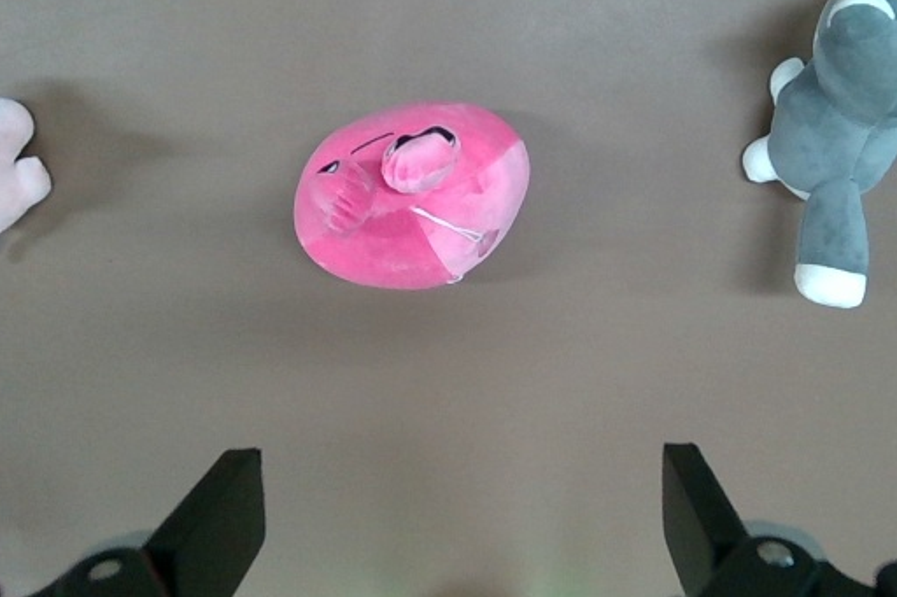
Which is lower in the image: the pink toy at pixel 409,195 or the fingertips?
the fingertips
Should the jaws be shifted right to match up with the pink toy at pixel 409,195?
no
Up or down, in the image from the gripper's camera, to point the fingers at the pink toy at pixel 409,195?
up
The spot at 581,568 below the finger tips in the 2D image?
yes
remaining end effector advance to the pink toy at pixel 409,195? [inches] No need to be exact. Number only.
12
